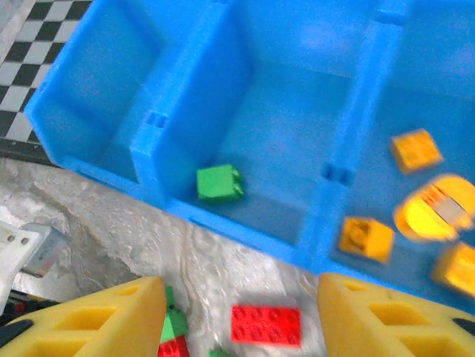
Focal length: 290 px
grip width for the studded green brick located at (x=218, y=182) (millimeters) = 48
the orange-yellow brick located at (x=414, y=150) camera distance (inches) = 10.8
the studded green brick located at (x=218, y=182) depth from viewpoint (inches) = 11.8
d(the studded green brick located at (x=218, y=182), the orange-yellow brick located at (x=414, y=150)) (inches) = 7.6
